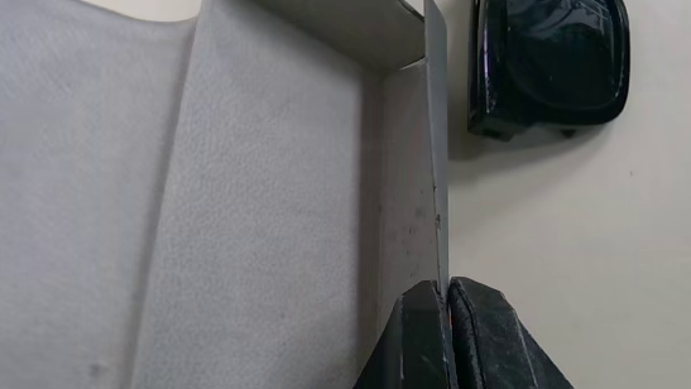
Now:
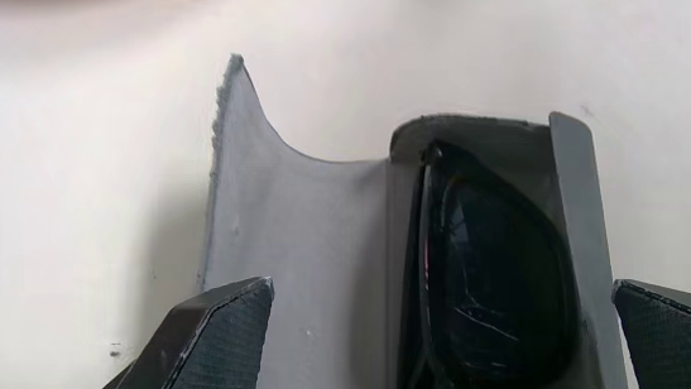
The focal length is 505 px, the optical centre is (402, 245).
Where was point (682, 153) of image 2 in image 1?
out of view
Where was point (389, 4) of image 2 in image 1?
out of view
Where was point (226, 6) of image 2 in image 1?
out of view
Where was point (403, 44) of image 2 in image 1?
out of view
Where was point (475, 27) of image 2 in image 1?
out of view
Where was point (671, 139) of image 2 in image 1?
out of view
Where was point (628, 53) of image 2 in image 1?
out of view
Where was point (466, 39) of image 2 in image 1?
out of view
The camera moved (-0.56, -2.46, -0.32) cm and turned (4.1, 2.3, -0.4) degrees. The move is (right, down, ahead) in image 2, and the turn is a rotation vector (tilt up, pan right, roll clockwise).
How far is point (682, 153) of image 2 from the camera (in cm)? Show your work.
In image 1: out of view, so can't triangulate
Depth by eye ~ 17.4 cm
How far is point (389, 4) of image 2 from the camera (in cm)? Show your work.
In image 1: out of view, so can't triangulate
Depth by eye ~ 18.4 cm
